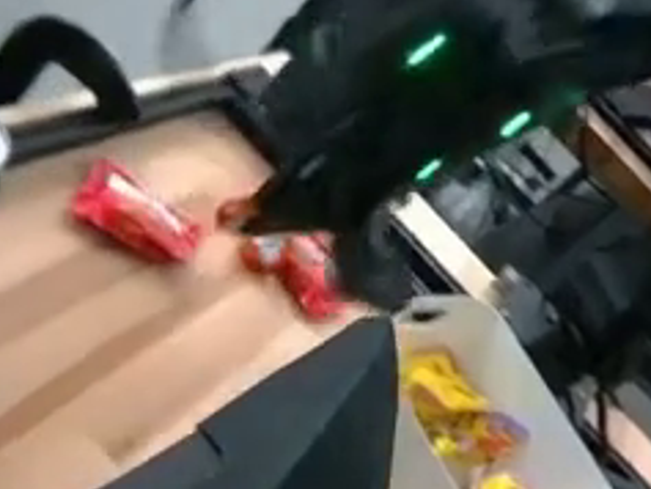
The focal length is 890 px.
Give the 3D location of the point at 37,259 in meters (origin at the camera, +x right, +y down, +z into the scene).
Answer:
(-0.162, 0.008, 0.559)

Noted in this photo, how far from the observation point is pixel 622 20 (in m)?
0.427

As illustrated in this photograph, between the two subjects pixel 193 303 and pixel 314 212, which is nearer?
pixel 314 212

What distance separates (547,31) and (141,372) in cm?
30.4

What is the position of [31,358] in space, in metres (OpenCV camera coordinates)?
(-0.150, 0.059, 0.511)

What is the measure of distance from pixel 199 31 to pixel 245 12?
366mm

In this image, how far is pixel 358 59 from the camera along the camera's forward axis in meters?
0.435

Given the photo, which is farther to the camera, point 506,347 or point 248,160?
point 248,160

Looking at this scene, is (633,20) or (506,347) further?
(506,347)

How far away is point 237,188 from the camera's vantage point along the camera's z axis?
2.425ft

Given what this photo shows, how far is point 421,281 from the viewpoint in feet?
2.577

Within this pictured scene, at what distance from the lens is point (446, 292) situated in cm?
81.4

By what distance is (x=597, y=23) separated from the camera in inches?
16.84

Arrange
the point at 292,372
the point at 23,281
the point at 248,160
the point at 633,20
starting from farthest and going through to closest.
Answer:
the point at 248,160, the point at 23,281, the point at 633,20, the point at 292,372

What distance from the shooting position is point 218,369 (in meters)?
0.593

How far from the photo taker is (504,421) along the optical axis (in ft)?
2.200

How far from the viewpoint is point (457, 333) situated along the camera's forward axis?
70.1 cm

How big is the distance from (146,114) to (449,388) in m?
0.304

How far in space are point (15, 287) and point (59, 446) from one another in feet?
0.327

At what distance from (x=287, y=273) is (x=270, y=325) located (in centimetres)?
6.0

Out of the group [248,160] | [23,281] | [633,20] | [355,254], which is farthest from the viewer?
[248,160]

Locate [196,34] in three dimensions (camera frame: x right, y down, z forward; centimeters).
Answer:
(-38.3, -65.1, 285.8)

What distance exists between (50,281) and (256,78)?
343 millimetres
